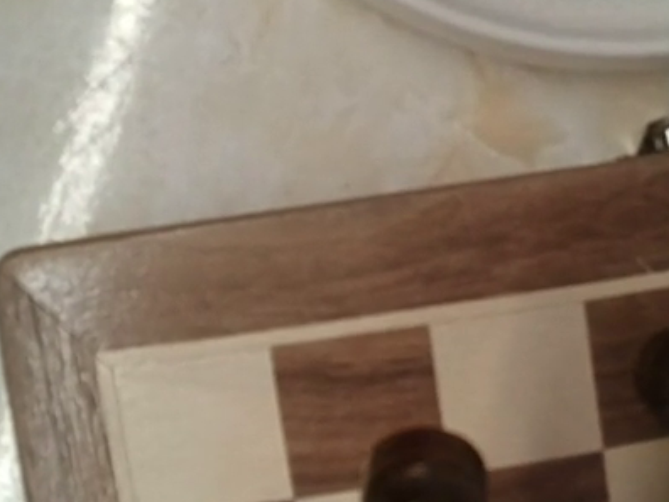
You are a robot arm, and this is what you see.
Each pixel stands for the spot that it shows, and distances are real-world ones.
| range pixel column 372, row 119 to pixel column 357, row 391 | 0.06 m. |
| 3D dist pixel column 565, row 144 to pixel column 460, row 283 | 0.05 m. |
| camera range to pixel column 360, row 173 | 0.19 m. |
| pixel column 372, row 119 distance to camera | 0.19 m. |
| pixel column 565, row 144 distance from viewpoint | 0.19 m. |
